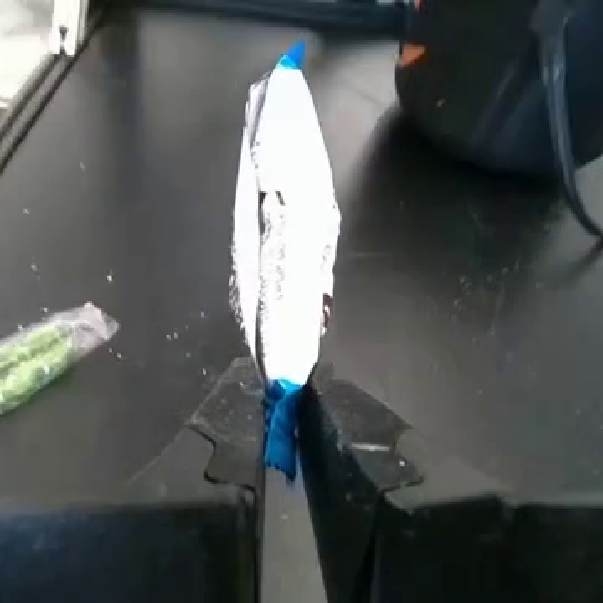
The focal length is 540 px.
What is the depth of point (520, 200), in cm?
34.0
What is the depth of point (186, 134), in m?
0.364
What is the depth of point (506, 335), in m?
0.273
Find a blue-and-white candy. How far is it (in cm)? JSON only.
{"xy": [282, 275], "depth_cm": 9.8}
